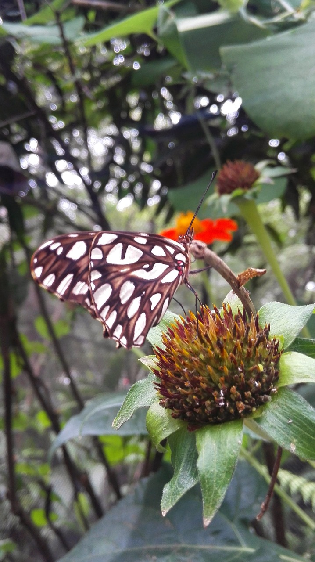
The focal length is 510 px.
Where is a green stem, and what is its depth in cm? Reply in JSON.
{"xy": [266, 246], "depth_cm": 17.6}
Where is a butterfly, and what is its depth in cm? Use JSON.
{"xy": [116, 277], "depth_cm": 14.4}
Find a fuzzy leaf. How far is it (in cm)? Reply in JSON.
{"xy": [216, 462], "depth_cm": 9.7}
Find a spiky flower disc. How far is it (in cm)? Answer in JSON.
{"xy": [216, 367], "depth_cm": 11.1}
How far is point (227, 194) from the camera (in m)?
0.180
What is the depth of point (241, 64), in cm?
15.5
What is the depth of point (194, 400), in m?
0.107
